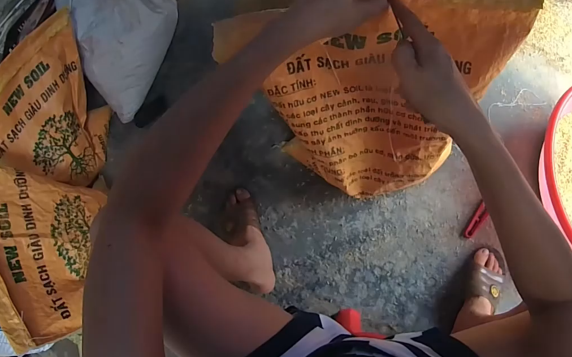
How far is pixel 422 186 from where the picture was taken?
680mm

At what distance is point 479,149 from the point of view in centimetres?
25.8

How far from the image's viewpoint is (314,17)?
26.7cm

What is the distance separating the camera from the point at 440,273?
638 millimetres

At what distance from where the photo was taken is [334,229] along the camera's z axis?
70.7cm

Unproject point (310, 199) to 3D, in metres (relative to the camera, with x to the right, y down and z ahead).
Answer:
(0.052, 0.045, 0.731)

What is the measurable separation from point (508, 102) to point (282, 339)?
706 millimetres

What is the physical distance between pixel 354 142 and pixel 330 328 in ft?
0.98

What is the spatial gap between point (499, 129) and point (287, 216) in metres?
0.52

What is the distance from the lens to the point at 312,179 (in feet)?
2.42

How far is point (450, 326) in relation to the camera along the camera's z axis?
0.58 metres

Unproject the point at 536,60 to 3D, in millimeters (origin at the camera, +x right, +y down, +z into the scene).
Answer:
(625, -308, 682)

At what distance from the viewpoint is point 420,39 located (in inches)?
11.10

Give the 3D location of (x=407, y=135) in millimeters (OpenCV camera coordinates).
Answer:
(188, -67, 513)

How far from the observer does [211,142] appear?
29.6 centimetres
